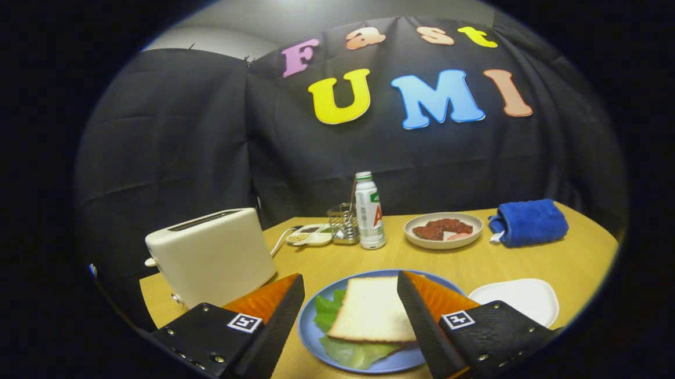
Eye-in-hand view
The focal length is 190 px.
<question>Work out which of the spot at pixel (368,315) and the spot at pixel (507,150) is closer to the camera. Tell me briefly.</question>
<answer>Going with the spot at pixel (368,315).</answer>
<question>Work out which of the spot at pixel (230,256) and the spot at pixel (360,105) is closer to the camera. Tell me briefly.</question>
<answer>Going with the spot at pixel (230,256).</answer>
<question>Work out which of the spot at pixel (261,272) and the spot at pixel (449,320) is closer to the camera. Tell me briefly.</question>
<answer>Going with the spot at pixel (449,320).</answer>
